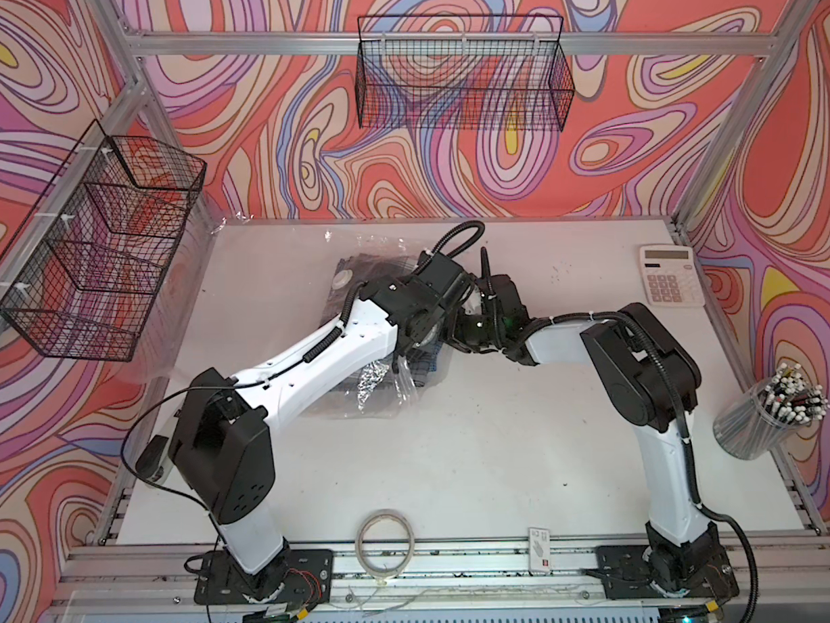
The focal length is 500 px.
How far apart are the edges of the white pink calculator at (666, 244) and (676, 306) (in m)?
0.151
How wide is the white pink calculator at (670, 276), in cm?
12.5
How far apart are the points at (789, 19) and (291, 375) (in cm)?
102.1
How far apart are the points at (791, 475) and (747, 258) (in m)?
0.411
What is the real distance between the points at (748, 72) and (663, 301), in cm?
47.8
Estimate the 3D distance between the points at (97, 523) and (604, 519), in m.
0.848
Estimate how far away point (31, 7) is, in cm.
71.1
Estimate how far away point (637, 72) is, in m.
0.978
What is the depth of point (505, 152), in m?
1.121
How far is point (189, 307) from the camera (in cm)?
111.0
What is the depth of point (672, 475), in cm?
60.3
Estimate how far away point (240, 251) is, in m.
1.195
